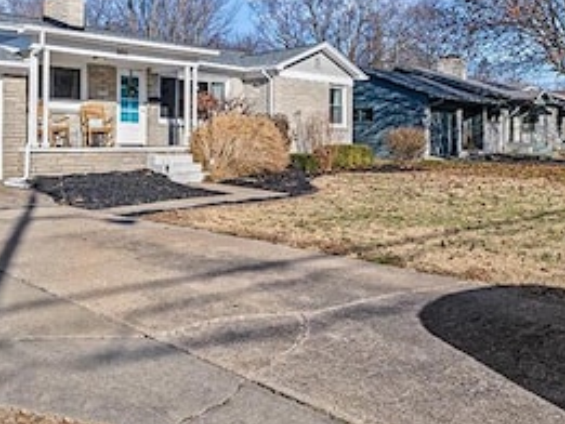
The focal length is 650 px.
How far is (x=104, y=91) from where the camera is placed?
16630 millimetres

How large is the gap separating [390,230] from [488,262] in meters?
2.04

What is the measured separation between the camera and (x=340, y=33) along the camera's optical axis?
148 feet

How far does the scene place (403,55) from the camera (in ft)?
150

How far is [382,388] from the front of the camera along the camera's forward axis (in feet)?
12.4

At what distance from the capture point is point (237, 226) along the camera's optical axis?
9250mm

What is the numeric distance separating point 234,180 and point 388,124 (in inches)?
530

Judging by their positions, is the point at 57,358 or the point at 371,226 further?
the point at 371,226

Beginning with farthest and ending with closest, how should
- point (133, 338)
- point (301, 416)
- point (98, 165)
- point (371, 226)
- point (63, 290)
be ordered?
point (98, 165) → point (371, 226) → point (63, 290) → point (133, 338) → point (301, 416)

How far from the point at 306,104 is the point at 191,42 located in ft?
42.3

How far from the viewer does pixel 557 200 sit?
43.5 feet

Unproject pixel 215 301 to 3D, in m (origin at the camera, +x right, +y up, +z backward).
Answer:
(-0.57, -0.72, -5.37)

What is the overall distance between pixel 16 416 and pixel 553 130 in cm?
3990

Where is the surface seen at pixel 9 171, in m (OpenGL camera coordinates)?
(-5.69, 0.82, -12.81)

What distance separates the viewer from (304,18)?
151 ft

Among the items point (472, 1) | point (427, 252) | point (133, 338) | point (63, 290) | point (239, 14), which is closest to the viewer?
point (133, 338)

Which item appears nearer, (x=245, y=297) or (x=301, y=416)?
(x=301, y=416)

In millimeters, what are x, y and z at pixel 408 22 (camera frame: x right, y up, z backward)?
(8279, 12984, -45070)

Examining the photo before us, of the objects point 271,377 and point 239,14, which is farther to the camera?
point 239,14

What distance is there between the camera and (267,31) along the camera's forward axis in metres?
47.1

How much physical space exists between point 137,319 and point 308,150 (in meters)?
17.2

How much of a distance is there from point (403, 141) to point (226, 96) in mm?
7404

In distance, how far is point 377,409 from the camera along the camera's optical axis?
137 inches
